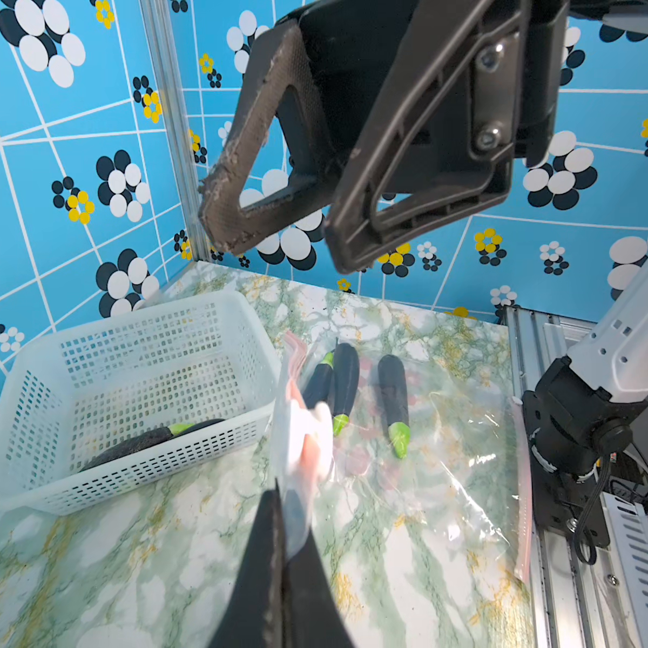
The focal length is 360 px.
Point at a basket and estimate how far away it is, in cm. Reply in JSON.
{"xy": [143, 337], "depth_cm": 61.8}
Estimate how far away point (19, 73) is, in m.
0.523
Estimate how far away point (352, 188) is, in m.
0.088
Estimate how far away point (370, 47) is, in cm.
12.5
